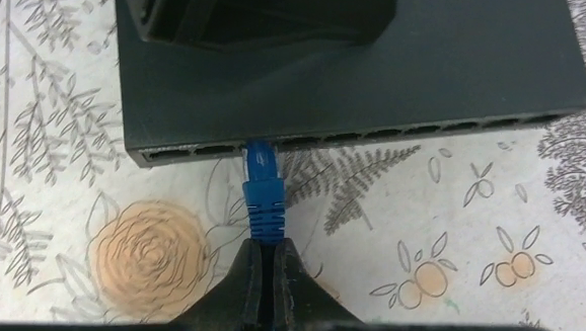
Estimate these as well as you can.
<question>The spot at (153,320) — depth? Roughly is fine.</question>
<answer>0.14 m</answer>
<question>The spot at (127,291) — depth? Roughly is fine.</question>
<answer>0.14 m</answer>
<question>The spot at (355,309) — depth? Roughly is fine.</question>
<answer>0.15 m</answer>
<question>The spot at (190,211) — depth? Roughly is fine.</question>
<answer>0.15 m</answer>
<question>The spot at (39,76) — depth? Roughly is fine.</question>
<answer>0.15 m</answer>
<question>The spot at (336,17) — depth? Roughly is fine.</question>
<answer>0.13 m</answer>
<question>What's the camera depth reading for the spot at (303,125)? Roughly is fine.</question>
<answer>0.14 m</answer>
